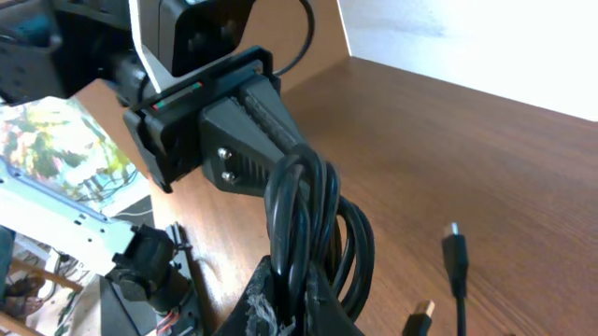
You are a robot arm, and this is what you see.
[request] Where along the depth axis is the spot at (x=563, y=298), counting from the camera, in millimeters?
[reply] approx. 357 mm
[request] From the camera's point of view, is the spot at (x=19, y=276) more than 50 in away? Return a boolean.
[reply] true
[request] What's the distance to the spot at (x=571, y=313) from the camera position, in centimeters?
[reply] approx. 34.5 cm
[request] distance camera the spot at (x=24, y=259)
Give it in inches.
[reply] approx. 79.5 in
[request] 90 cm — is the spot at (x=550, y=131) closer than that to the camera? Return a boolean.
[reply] true
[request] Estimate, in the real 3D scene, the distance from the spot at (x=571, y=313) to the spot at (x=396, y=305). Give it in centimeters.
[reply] approx. 19.1 cm
